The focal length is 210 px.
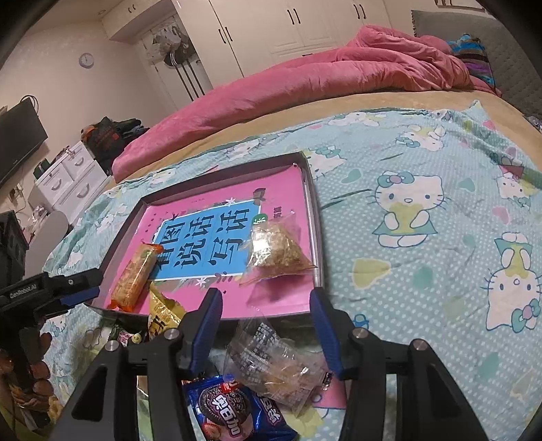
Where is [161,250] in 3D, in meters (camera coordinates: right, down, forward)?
(-0.141, 0.037, 0.245)

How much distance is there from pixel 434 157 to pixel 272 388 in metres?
0.338

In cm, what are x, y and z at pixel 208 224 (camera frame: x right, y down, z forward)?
(-8.2, 0.4, 27.0)

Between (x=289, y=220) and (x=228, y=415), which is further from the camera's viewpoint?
(x=289, y=220)

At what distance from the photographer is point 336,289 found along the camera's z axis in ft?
0.533

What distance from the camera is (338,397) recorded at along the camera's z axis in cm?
9.8

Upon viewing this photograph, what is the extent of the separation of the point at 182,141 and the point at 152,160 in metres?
0.123

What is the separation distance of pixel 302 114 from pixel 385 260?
43.9cm

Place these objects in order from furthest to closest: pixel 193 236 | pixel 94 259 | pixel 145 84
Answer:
pixel 145 84
pixel 94 259
pixel 193 236

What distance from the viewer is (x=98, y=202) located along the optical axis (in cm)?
48.7

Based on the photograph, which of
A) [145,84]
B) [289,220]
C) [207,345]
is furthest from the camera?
[145,84]

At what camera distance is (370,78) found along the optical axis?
20.42 inches

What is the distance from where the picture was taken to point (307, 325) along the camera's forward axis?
13.8cm

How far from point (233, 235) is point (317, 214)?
4.04 inches

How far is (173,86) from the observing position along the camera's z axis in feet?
8.482

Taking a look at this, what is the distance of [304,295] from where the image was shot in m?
0.164

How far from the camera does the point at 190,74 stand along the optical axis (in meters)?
2.478

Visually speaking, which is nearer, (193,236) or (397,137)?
(193,236)

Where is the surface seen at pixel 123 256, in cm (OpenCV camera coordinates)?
(-24.0, 5.3, 28.1)

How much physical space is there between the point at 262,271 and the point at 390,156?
0.785ft

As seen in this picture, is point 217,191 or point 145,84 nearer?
point 217,191

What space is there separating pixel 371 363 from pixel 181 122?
72.7 centimetres

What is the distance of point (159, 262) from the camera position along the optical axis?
0.809ft
